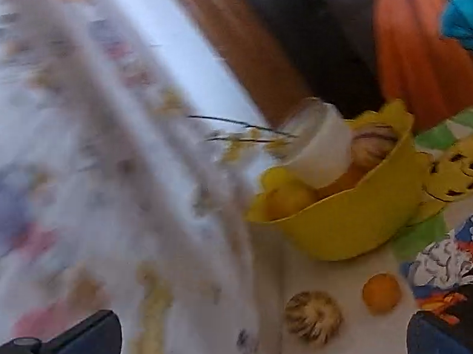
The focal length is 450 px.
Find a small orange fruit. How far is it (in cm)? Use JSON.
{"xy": [382, 293], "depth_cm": 37.0}
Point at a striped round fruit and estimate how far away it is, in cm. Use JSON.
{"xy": [314, 317], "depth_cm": 38.5}
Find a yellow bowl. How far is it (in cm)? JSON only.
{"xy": [346, 204], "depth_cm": 42.8}
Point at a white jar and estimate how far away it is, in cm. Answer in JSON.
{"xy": [324, 146], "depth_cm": 43.9}
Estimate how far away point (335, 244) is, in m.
0.46
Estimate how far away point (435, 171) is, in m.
0.51
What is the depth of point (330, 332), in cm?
38.5
